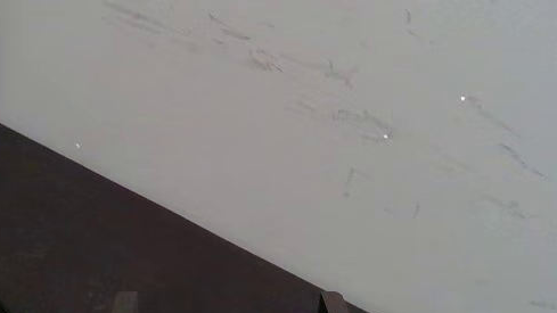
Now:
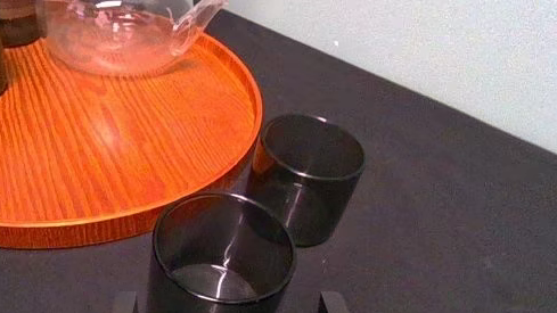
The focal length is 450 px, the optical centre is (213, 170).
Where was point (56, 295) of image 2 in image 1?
out of view
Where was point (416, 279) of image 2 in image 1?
out of view
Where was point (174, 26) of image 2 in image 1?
out of view
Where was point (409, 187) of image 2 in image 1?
out of view
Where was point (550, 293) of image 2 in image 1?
out of view
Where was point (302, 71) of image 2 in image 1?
[26, 183]
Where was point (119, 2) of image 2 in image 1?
out of view
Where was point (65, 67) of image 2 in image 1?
out of view
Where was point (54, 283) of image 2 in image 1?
out of view
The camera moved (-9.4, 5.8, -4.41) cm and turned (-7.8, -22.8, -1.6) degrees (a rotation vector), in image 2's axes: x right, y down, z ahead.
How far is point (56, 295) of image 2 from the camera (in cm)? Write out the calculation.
In image 1: out of view, so can't triangulate
Estimated depth ≈ 23.4 cm
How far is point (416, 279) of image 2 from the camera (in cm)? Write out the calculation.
In image 1: out of view, so can't triangulate
Estimated depth ≈ 27.7 cm
